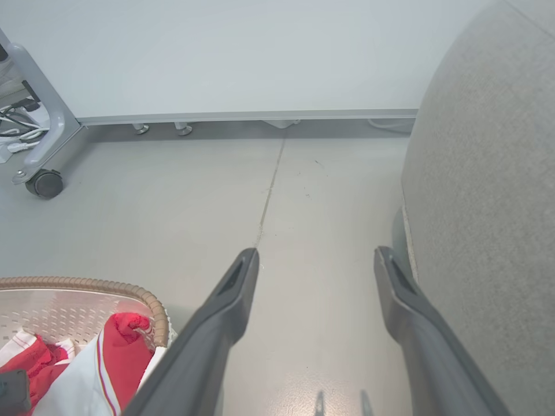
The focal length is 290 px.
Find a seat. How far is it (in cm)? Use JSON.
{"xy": [550, 202], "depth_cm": 12.3}
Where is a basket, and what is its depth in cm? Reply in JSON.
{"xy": [58, 283], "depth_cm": 27.1}
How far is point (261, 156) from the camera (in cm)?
62.1
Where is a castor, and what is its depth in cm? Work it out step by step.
Position in the image: (44, 183)
Opposite edges: (35, 194), (59, 173)
Size in pixels = sqrt((59 - 35)^2 + (194 - 173)^2) = 32 px
Physical size ≈ 6.0 cm
Distance = focal length * physical size / size in pixels = 290 * 6.0 / 32 = 54.4 cm
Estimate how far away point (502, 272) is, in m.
0.15
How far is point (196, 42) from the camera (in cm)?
49.5
